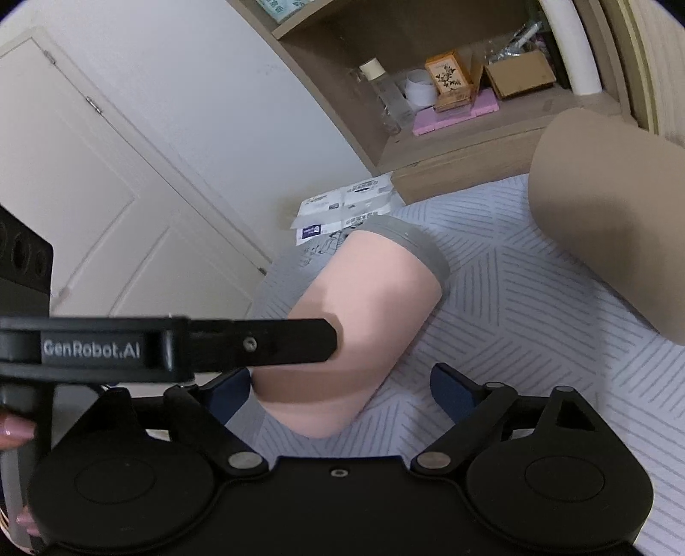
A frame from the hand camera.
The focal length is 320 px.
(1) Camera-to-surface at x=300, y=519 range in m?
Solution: Around 0.042 metres.
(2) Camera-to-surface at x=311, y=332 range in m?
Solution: Around 0.125 metres.
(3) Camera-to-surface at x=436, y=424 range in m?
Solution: Around 0.139 metres.
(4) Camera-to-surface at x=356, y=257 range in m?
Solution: Around 0.153 metres.
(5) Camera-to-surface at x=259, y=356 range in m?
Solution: Around 0.107 metres.
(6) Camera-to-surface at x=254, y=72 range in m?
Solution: Around 0.763 metres.
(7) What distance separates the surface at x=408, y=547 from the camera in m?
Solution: I'd estimate 0.035 metres.
